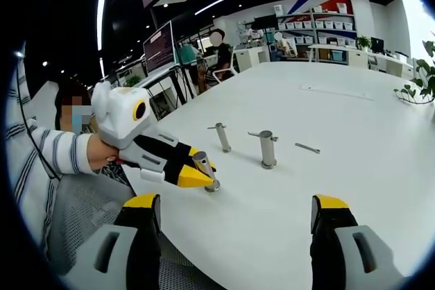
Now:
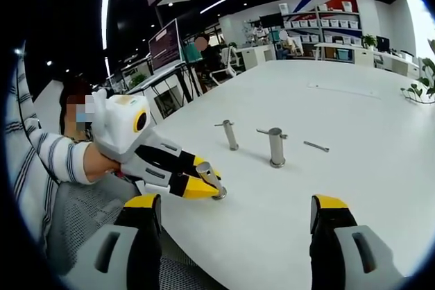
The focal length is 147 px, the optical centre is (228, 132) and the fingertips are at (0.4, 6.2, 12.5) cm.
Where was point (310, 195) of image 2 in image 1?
[310, 195]
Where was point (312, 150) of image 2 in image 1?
[303, 152]
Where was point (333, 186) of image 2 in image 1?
[325, 187]
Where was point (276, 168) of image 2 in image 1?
[268, 169]
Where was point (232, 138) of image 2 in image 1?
[225, 140]
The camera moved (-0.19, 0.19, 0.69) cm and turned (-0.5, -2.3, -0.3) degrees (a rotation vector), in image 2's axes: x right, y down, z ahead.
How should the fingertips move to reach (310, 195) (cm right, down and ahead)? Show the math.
In image 1: (310, 195)
Lens distortion: too large to triangulate
Depth ≈ 16.6 cm
Right of the camera ≈ 11.2 cm
Down from the camera ≈ 8.6 cm
Offset = (right, down, depth) - fingertips = (11.2, 8.6, 16.6) - (0.4, 6.2, 12.5) = (10.8, 2.4, 4.1) cm
If I closed now, would that point be between the fingertips? no
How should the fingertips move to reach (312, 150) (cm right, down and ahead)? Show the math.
In image 1: (303, 152)
Lens distortion: too large to triangulate
Depth ≈ 22.9 cm
Right of the camera ≈ 14.8 cm
Down from the camera ≈ 3.3 cm
Offset = (right, down, depth) - fingertips = (14.8, 3.3, 22.9) - (0.4, 6.2, 12.5) = (14.4, -2.9, 10.4) cm
If I closed now, would that point be between the fingertips? no
